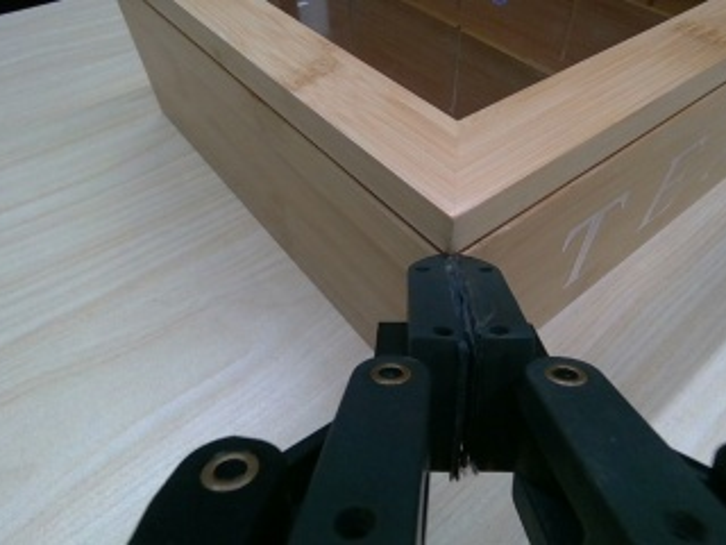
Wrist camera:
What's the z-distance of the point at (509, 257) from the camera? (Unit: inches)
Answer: roughly 4.4in
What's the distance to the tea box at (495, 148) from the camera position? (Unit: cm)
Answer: roughly 9.6cm
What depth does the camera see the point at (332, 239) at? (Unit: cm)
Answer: roughly 16.1cm
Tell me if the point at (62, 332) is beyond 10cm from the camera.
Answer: yes
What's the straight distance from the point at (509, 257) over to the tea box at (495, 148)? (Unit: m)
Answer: roughly 0.027m
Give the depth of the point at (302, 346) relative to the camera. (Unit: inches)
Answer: roughly 7.2in
